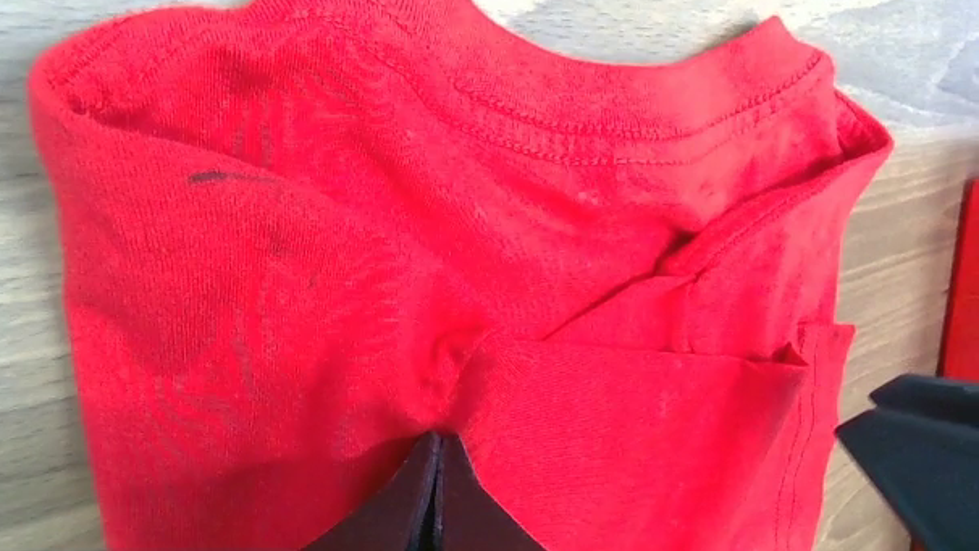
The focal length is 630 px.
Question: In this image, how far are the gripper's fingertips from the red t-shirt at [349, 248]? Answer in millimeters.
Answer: It measures 52mm.

